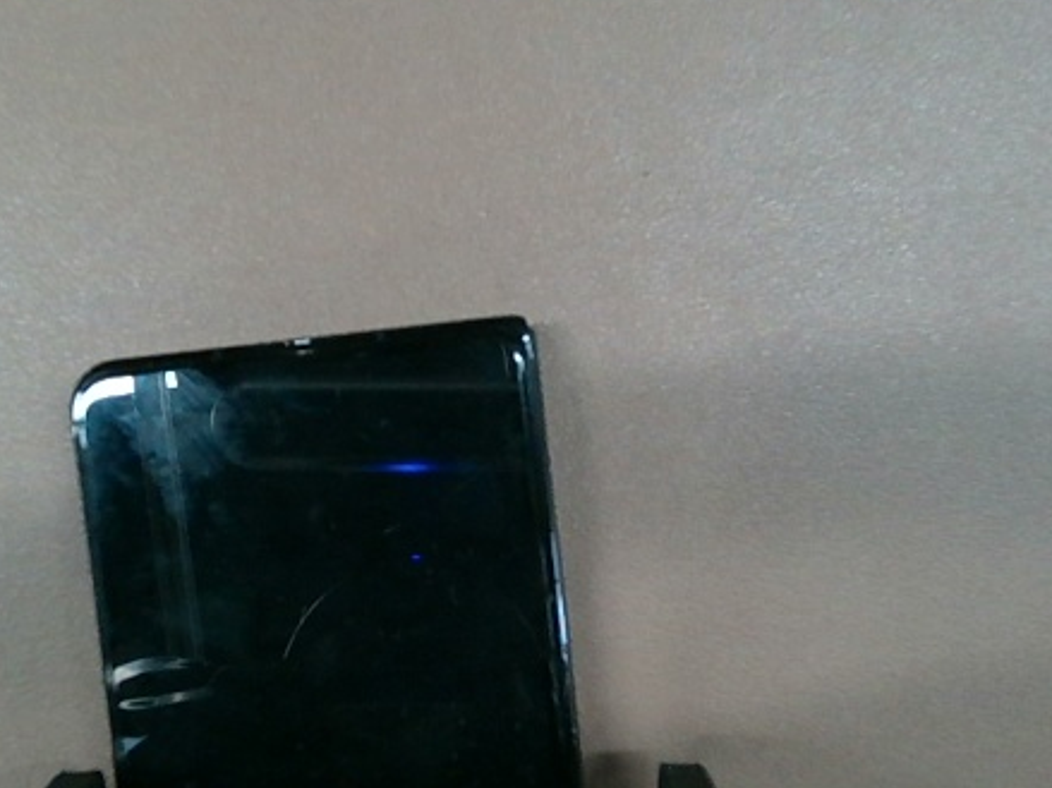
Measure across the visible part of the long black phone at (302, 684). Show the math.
Actual size ~ 6.9 cm
Endpoints: (109, 706), (569, 655)
Apparent size = sqrt((569 - 109)**2 + (706 - 655)**2) = 463 px
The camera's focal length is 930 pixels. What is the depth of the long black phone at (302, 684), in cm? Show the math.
Distance = focal length * actual size / apparent size = 930 * 6.9 / 463 = 13.9 cm
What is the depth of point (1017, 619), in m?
0.151
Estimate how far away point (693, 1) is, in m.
0.146
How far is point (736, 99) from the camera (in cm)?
14.7
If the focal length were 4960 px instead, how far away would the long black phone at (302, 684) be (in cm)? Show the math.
Distance = focal length * actual size / apparent size = 4960 * 6.9 / 463 = 73.9 cm
